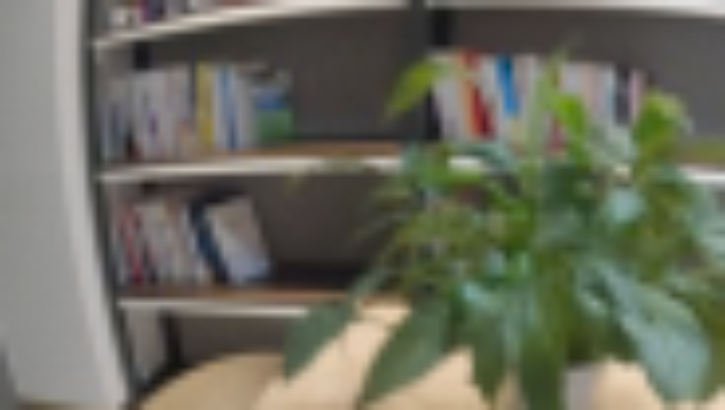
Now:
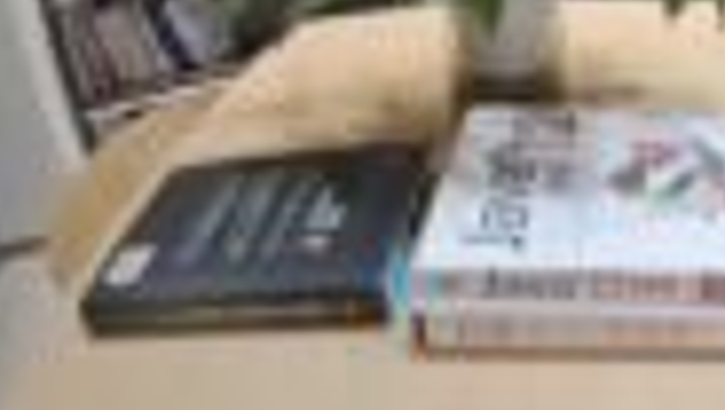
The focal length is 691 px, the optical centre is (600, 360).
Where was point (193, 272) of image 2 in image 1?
out of view
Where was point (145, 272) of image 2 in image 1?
out of view
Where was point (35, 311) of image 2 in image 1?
out of view
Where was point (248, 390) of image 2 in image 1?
out of view
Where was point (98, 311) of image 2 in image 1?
out of view
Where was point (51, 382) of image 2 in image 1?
out of view
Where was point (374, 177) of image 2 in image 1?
out of view
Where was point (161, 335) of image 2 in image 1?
out of view
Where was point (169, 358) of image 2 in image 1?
out of view
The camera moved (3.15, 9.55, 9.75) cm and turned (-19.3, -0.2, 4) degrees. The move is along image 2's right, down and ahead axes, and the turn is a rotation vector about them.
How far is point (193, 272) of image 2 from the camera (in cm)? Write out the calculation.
Match in image 1: out of view, so can't triangulate
Depth ≈ 39.8 cm
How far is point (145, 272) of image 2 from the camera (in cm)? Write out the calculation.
Match in image 1: out of view, so can't triangulate
Depth ≈ 40.2 cm
